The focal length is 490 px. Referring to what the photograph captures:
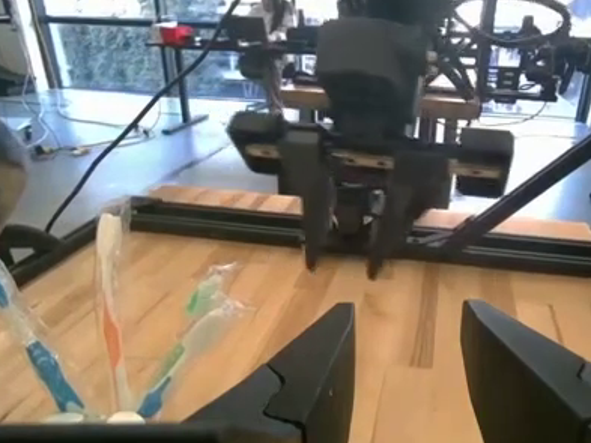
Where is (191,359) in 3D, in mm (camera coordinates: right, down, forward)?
(-58, 79, 288)

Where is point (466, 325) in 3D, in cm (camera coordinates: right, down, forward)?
(3.6, 2.2, 9.7)

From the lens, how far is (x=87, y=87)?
5228mm

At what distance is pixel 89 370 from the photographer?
48.1cm

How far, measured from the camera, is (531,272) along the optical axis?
60.2cm

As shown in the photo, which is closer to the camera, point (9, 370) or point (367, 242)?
point (9, 370)

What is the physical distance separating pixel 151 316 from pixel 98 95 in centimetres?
521.6

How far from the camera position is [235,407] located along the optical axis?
0.06m

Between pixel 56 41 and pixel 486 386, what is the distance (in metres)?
5.82

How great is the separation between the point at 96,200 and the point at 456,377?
119.77 inches

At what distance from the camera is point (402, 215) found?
28.6 cm

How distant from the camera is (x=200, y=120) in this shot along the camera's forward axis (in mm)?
4867

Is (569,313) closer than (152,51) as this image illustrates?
Yes

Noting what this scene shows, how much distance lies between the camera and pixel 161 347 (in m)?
0.51

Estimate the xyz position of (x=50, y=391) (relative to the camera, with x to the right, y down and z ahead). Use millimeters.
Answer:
(-145, 102, 313)

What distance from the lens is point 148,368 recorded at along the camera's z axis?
1.571 ft

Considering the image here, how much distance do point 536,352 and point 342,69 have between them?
0.22m

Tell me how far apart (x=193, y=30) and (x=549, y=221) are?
4.02m

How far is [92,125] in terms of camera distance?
4.56m

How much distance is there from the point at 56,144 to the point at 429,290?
412.9cm

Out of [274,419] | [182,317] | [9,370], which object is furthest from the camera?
[182,317]

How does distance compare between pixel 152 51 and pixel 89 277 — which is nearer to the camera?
pixel 89 277

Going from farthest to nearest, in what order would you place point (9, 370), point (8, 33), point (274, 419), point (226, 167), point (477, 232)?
point (8, 33)
point (226, 167)
point (477, 232)
point (9, 370)
point (274, 419)
